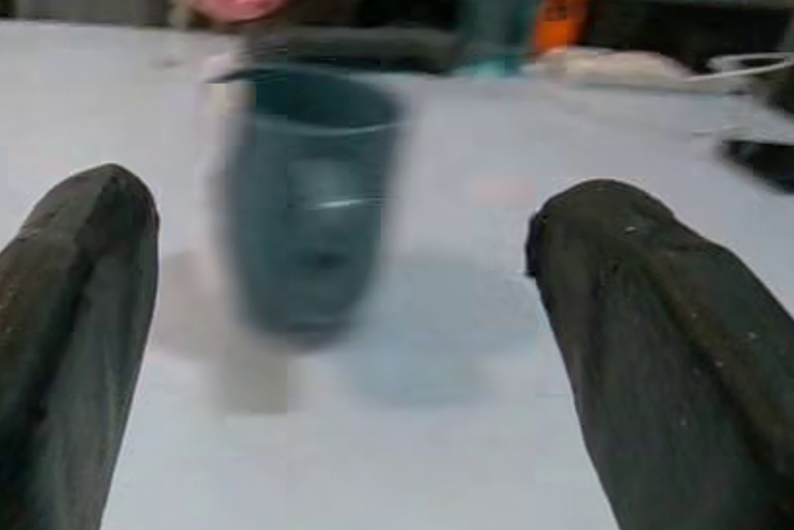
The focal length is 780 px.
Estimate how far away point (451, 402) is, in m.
0.293
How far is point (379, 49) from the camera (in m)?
0.721
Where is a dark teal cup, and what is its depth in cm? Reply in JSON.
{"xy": [309, 193], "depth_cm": 26.2}
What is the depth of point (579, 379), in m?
0.091
